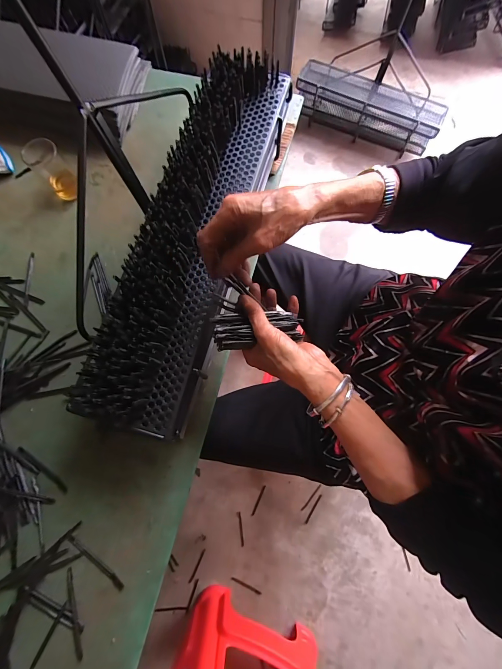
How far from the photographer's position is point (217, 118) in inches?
15.62

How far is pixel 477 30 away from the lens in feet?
4.19

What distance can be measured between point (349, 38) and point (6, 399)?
2.24m

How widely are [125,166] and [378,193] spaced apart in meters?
0.31

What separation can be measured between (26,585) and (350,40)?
96.02 inches

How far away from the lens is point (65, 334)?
45.8 cm

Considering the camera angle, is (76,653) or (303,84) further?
(303,84)

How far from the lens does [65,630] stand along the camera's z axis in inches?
14.24

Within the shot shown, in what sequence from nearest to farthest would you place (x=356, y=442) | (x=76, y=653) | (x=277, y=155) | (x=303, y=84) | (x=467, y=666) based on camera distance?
1. (x=356, y=442)
2. (x=76, y=653)
3. (x=277, y=155)
4. (x=467, y=666)
5. (x=303, y=84)

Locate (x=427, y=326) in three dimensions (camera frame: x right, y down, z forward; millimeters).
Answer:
(198, -9, 303)

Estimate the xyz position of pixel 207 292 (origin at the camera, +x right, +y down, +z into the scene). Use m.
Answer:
(-0.061, -0.060, 0.379)

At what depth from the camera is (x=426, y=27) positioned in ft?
4.94

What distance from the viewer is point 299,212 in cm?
27.5

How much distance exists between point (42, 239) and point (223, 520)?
0.95 metres

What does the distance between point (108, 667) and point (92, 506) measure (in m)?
0.19

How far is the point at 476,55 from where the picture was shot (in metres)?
1.35

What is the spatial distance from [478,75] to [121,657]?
97.47 inches

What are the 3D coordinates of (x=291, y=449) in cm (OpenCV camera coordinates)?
(7.2, 20.5, 48.0)

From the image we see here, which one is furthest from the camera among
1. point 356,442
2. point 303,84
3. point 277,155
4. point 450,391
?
point 303,84

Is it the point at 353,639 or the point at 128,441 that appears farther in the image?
the point at 353,639

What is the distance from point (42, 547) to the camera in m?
0.39

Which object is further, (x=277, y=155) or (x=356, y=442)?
(x=277, y=155)

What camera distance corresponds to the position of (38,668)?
1.145 feet
